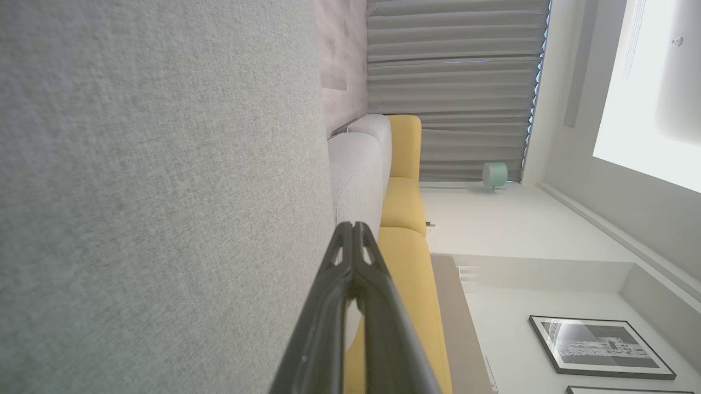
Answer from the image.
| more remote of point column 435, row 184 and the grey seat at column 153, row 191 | point column 435, row 184 |
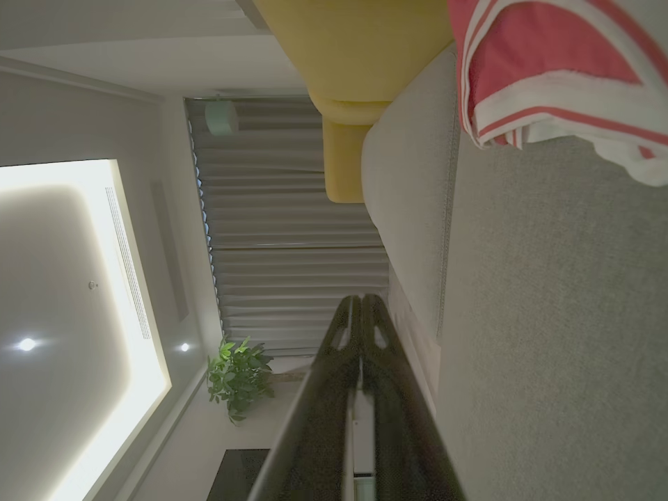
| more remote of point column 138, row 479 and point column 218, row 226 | point column 218, row 226 |
